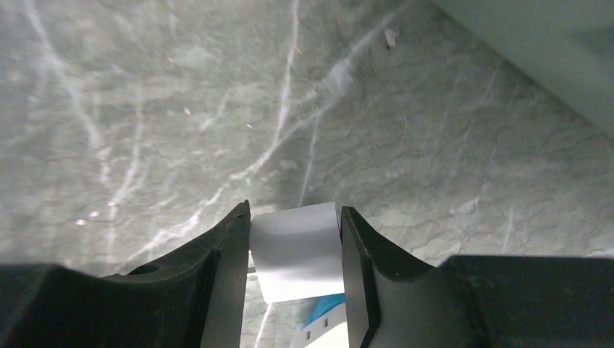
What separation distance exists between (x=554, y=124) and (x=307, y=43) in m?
0.141

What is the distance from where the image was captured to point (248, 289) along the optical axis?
0.198 metres

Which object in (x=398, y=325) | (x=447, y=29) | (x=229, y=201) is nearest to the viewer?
(x=398, y=325)

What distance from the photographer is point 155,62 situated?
166 mm

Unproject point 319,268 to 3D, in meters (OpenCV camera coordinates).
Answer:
(0.003, 0.044, 0.144)

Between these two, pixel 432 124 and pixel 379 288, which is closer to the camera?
pixel 379 288

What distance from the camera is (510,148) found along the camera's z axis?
0.173m

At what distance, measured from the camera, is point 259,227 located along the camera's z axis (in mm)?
144

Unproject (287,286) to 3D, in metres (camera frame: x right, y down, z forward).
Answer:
(-0.012, 0.053, 0.148)

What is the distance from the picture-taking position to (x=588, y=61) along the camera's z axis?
0.487ft

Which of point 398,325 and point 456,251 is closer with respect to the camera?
point 398,325

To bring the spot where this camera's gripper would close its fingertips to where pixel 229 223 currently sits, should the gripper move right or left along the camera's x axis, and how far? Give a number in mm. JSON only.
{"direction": "left", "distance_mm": 24}

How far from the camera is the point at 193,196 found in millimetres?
184

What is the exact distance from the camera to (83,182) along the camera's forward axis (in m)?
0.183

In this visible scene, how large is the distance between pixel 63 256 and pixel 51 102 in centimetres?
9.5

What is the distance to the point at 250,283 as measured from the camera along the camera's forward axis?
19.6cm

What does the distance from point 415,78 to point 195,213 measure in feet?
0.478

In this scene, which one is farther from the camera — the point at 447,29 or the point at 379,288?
the point at 447,29

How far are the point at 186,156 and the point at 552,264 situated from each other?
17.6cm

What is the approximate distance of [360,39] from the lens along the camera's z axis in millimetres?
161

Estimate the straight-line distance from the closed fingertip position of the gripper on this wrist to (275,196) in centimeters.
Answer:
3.7

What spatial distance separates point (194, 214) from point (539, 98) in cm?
20.3

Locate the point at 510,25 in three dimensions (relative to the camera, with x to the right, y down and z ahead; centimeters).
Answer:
(9.5, -7.0, 14.9)

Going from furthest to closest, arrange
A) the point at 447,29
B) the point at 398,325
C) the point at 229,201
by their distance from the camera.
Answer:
the point at 229,201
the point at 447,29
the point at 398,325

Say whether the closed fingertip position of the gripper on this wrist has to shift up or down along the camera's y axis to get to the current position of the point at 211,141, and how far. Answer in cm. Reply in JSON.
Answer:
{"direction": "up", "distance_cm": 3.6}

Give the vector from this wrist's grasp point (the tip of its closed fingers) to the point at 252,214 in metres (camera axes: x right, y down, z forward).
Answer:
(-0.030, 0.006, 0.037)
